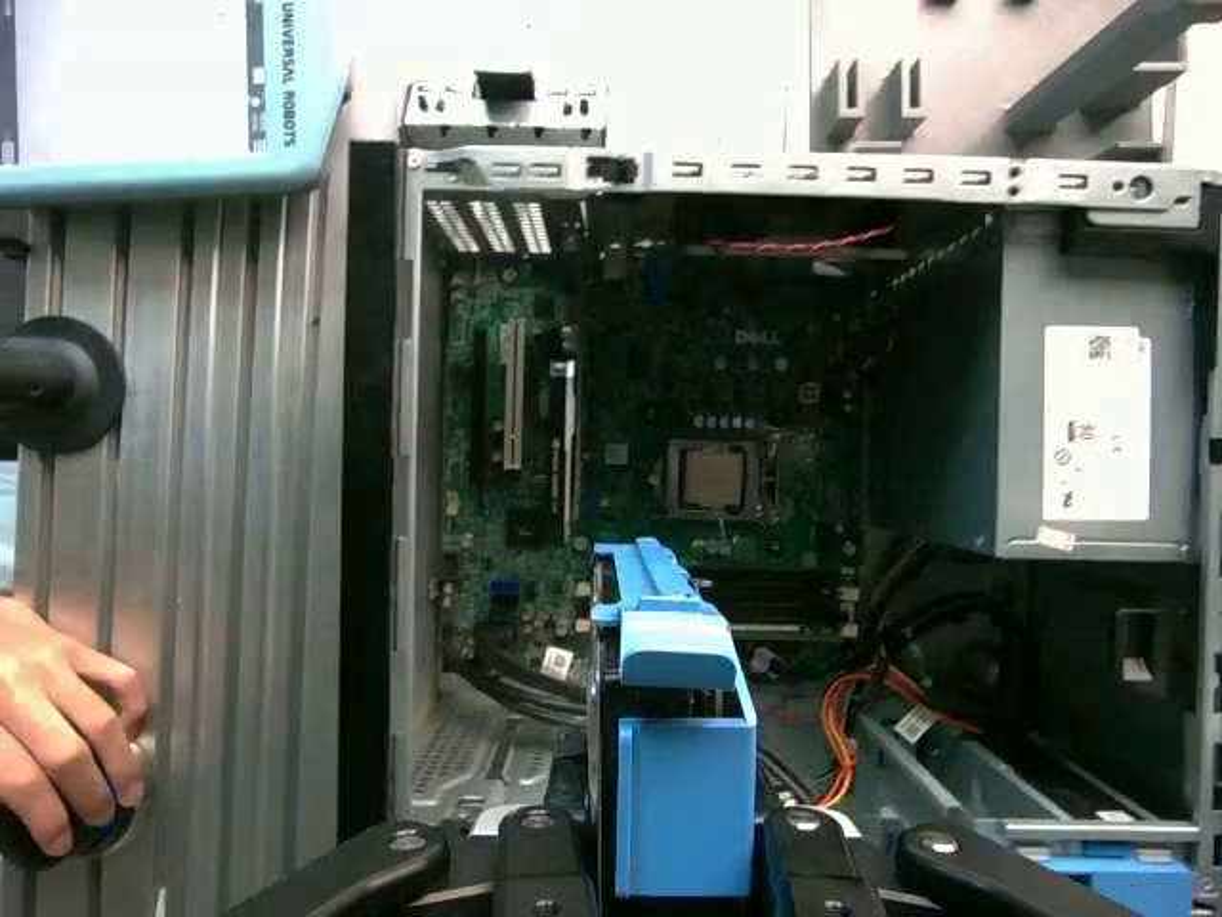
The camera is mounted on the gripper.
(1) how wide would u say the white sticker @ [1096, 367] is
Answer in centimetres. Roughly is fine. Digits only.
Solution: 4
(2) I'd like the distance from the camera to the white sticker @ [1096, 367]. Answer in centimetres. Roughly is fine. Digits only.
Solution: 30
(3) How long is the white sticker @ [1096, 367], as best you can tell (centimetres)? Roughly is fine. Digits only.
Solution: 8
